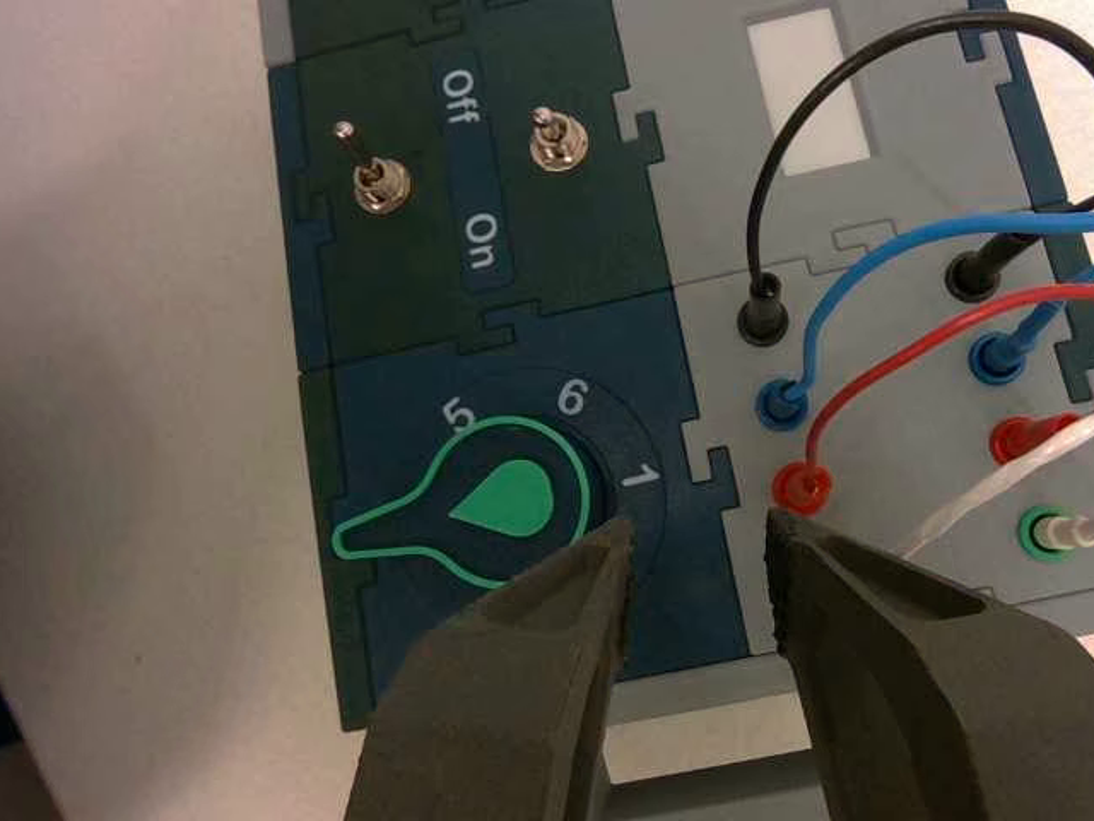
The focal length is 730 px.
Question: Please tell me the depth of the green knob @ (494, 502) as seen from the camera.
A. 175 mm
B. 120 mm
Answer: A.

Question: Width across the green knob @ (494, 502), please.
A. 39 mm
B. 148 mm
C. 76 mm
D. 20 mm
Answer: D.

